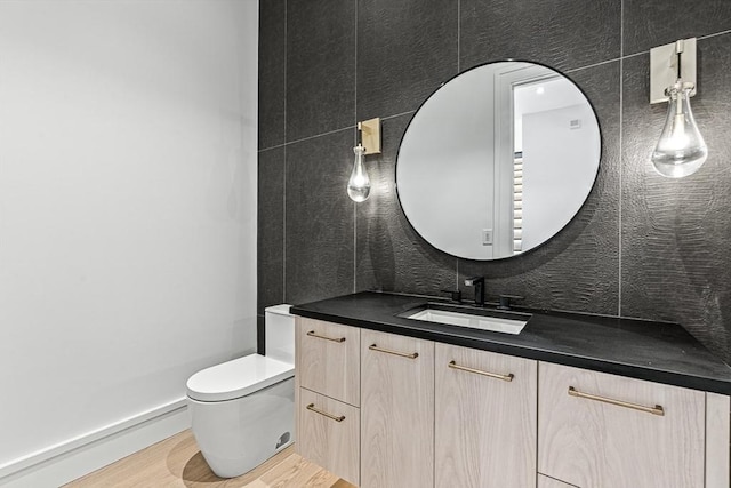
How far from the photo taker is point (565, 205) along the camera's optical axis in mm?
1453

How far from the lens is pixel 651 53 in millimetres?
1270

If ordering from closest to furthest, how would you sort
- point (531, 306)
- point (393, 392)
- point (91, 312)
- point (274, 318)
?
point (393, 392), point (531, 306), point (91, 312), point (274, 318)

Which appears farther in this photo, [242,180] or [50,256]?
[242,180]

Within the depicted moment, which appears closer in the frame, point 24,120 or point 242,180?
point 24,120

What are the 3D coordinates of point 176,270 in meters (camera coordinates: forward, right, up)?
(2.19, -1.10, -0.15)

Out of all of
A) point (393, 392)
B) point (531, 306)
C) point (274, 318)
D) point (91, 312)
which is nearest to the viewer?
point (393, 392)

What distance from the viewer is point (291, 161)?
2.41 metres

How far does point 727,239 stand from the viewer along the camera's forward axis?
118 centimetres

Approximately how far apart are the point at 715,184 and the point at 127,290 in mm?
2521

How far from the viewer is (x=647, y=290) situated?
130cm

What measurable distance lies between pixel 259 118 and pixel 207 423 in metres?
1.92

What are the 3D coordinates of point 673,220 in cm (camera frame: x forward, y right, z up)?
(126, 103, 8)

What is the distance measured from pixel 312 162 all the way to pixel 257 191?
1.87ft

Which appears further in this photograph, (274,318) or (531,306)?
(274,318)

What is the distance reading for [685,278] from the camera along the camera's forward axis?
1243 mm

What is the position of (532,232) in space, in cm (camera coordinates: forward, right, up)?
(153, 68, 5)

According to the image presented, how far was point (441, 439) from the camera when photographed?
3.88ft

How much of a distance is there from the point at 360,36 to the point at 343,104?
0.37 metres

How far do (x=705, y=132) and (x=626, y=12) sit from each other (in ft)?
1.67

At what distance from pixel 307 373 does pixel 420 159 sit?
3.64 feet

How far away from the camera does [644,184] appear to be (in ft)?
4.29

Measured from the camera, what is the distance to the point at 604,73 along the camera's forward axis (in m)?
1.37
